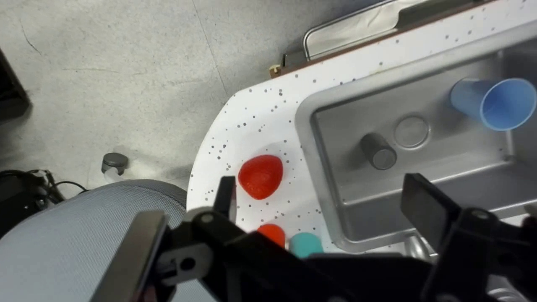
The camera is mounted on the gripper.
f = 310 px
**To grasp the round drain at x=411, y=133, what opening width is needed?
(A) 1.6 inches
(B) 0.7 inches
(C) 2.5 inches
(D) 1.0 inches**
A

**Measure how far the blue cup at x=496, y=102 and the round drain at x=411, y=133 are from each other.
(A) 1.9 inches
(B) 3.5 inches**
B

